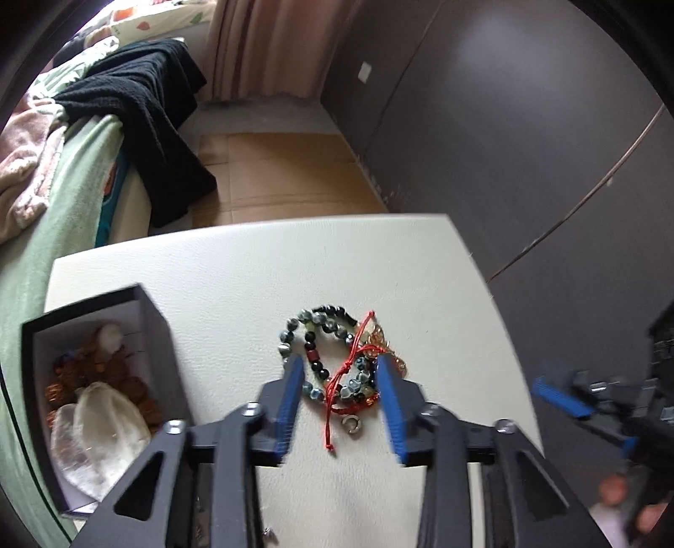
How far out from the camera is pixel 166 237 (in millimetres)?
175

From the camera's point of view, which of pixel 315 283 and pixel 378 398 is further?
pixel 315 283

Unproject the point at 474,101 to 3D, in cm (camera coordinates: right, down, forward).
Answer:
(35.9, -50.5, 47.4)

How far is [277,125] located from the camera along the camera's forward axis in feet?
3.36

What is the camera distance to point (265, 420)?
7.5 cm

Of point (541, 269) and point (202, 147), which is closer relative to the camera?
point (541, 269)

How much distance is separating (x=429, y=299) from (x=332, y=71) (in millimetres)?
1490

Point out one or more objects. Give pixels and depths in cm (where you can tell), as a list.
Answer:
- clear pouch (101,425)
- black box (158,333): 11.5 cm
- small silver ring (351,423)
- black garment (148,110)
- dark wall (505,126): 42.8 cm
- white table (236,278): 18.1 cm

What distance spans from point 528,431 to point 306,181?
37.18 inches

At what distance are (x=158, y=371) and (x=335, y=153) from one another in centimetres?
113.5

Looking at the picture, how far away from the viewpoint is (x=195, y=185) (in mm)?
624

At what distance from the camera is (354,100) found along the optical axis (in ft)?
3.11

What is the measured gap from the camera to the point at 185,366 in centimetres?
14.3

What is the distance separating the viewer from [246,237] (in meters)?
0.20

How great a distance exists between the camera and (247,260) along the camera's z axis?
0.19 meters

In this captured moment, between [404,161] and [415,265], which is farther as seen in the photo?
[404,161]

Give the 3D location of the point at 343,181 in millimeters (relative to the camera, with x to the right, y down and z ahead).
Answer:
(18, -433, 942)

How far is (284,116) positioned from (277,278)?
1.28 m
